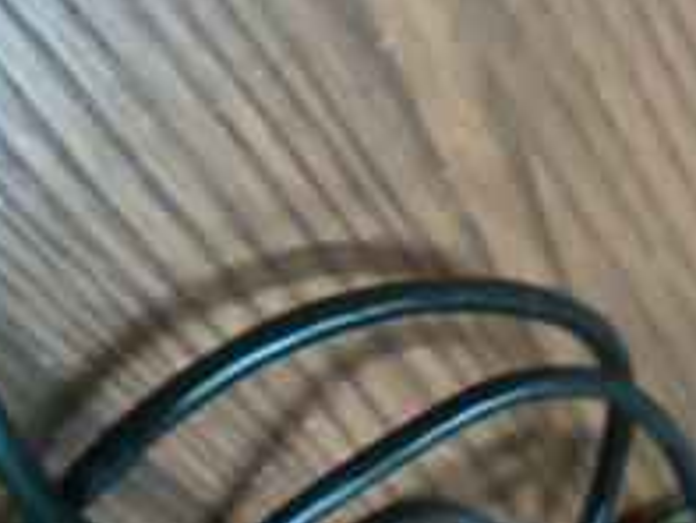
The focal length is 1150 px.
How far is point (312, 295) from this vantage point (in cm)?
15.9

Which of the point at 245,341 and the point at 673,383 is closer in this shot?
the point at 245,341

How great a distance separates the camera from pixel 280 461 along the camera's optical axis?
163mm

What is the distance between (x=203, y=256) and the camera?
14.5 centimetres

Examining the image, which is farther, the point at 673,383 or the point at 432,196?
the point at 673,383

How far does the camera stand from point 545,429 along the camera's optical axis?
0.675 feet

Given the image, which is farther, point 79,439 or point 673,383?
point 673,383

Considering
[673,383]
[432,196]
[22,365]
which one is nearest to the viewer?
[22,365]

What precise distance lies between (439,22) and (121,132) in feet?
0.168

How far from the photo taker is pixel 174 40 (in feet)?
0.443

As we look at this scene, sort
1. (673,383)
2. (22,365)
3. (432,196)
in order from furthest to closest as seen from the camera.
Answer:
1. (673,383)
2. (432,196)
3. (22,365)

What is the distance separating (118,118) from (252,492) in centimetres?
5.9

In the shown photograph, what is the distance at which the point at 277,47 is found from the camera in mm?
145

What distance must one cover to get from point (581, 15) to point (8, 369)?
0.103 m

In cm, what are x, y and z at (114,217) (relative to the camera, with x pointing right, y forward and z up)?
(-2.7, 13.5, 0.5)

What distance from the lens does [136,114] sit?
0.134 m

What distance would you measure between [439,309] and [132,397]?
1.94 inches

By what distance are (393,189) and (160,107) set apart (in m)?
0.041

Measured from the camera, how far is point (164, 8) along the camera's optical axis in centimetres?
13.3

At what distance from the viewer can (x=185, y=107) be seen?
0.138 meters

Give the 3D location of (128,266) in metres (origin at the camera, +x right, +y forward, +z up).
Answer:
(-0.026, 0.138, -0.001)

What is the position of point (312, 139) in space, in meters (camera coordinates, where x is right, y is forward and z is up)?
(-0.005, 0.152, 0.016)

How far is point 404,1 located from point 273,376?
0.053 metres
